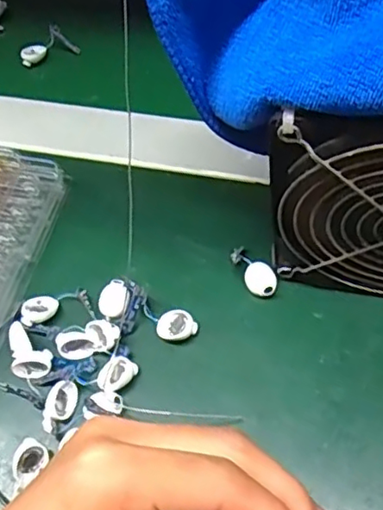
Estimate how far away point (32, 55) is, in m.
0.433
